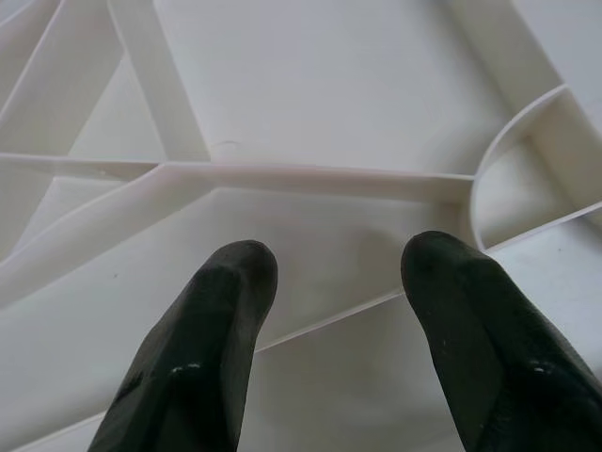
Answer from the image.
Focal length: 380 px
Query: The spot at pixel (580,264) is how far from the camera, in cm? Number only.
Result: 11.2
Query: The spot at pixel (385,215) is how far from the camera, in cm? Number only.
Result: 12.7
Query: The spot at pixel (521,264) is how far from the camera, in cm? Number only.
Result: 11.4
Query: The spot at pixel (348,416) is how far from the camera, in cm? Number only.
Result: 9.2
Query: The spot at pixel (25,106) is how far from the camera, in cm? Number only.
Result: 15.5
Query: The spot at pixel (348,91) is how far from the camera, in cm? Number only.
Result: 14.7
